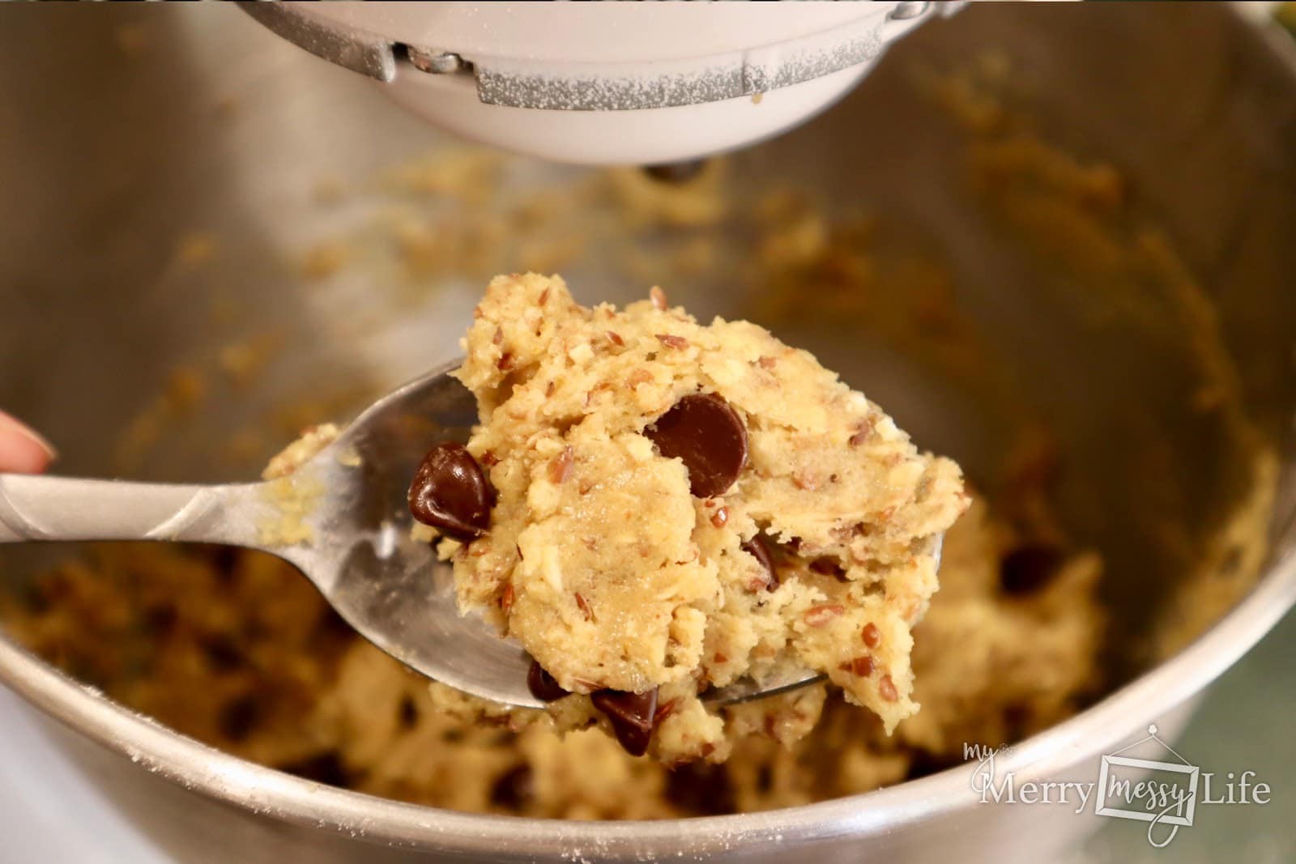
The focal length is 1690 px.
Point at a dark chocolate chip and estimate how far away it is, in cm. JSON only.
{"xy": [703, 440], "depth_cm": 17.0}
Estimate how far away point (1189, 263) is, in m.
0.22
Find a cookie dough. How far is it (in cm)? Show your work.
Pixel: (679, 514)
Edge pixels: (458, 375), (913, 623)
Size in the image = √((913 − 458)² + (623 − 375)²) = 518 px
True size ≈ 5.3 cm
Distance from the camera = focal length × true size ÷ size in the image = 1690 × 5.3 ÷ 518 = 17.3 cm
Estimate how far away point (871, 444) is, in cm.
17.8
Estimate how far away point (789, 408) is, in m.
0.18
